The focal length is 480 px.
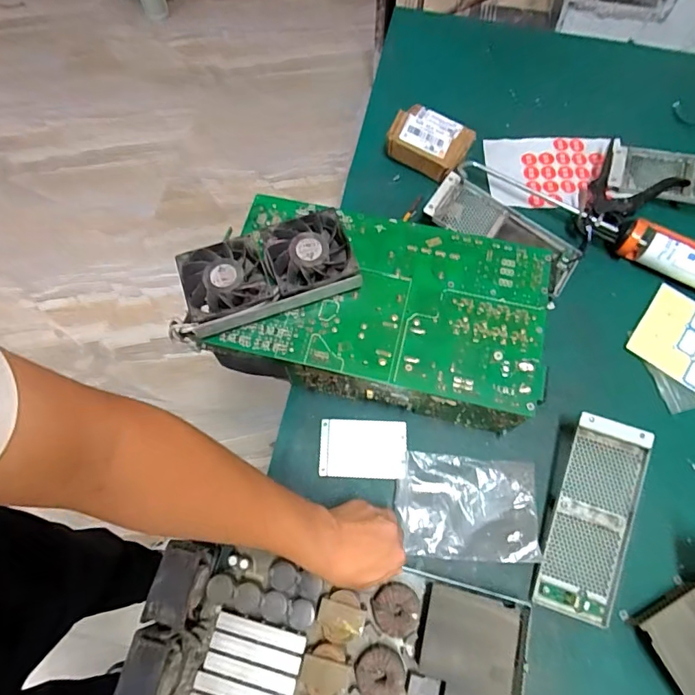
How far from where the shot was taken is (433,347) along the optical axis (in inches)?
21.48

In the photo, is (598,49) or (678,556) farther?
(598,49)

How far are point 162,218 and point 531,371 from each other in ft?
4.797

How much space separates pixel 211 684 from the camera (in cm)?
49.6

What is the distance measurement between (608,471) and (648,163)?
49.8cm

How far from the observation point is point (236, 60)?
1931mm

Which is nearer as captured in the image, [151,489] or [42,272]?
[151,489]

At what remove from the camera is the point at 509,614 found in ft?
1.674

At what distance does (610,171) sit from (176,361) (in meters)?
1.197

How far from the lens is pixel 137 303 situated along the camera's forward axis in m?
1.514

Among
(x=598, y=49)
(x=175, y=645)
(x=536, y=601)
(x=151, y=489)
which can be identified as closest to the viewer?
(x=151, y=489)

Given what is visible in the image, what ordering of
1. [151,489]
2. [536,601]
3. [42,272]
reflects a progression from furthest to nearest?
[42,272] → [536,601] → [151,489]

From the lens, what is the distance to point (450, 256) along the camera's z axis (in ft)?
1.928

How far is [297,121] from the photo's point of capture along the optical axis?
1772mm

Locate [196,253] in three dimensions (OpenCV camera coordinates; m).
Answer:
(-0.171, -0.106, 0.548)

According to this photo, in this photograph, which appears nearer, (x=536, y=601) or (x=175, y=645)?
(x=175, y=645)

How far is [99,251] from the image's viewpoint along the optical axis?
1630mm

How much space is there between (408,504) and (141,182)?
1.582 meters

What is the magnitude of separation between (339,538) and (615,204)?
24.10 inches

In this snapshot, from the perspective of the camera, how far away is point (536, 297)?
56.9 centimetres

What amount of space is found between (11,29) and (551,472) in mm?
2613

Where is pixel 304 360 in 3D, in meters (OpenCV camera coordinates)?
(-0.048, 0.014, 0.540)

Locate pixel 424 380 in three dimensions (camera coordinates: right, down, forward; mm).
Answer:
(84, 36, 533)
